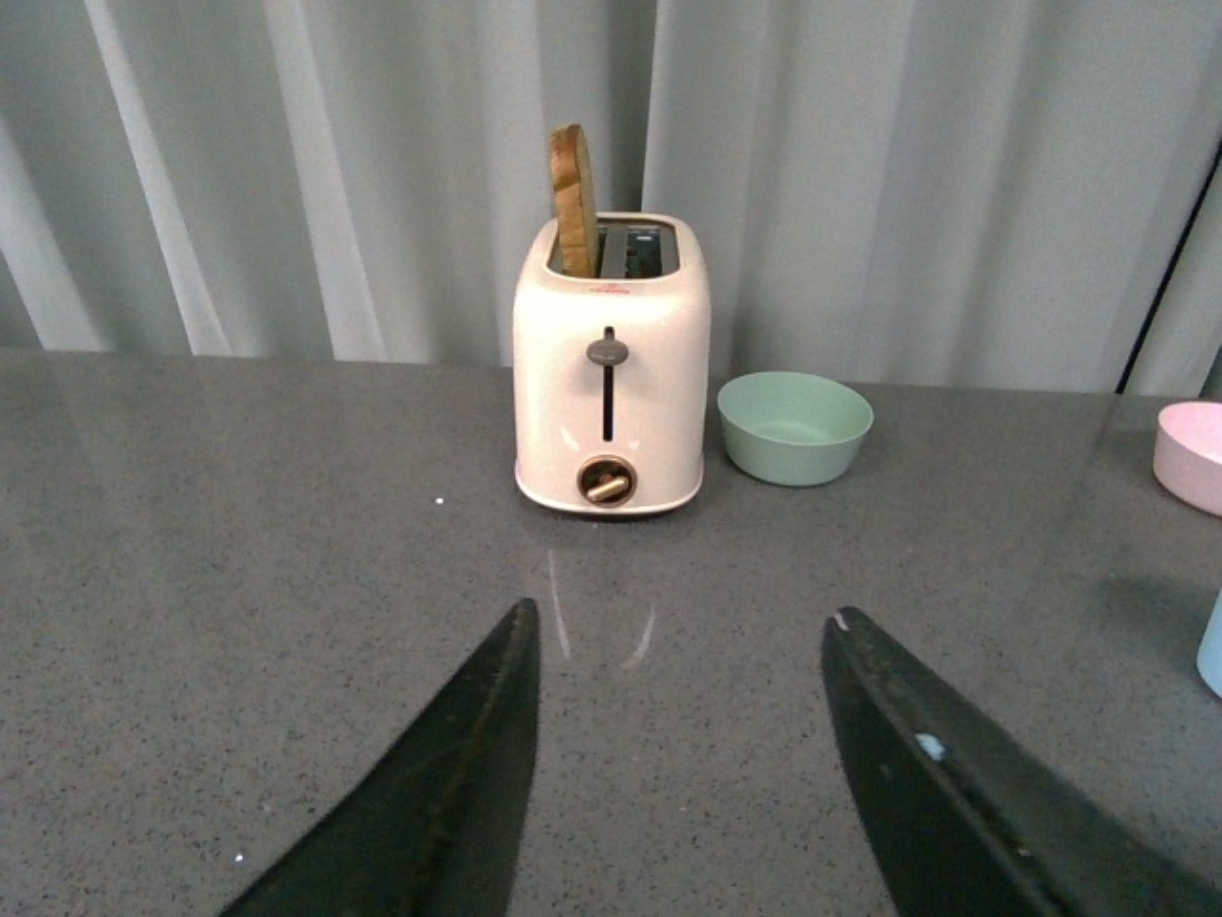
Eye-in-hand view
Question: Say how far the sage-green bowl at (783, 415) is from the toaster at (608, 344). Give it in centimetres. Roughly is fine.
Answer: approx. 26 centimetres

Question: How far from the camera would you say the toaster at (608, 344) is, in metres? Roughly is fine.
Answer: approx. 0.44 metres

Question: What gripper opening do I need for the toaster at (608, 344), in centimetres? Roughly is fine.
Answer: approx. 12 centimetres

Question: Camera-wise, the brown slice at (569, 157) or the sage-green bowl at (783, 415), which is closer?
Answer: the brown slice

